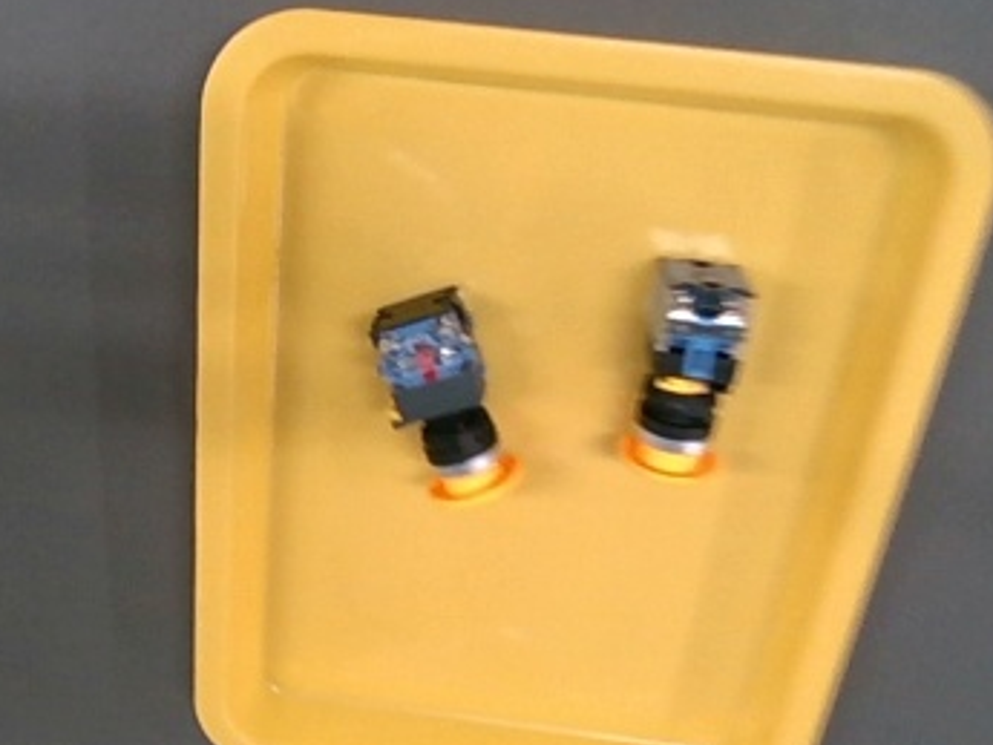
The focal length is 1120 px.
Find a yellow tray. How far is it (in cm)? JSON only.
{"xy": [395, 640], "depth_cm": 50.3}
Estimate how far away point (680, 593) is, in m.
0.475
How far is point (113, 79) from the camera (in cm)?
41.1
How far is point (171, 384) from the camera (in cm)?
46.1
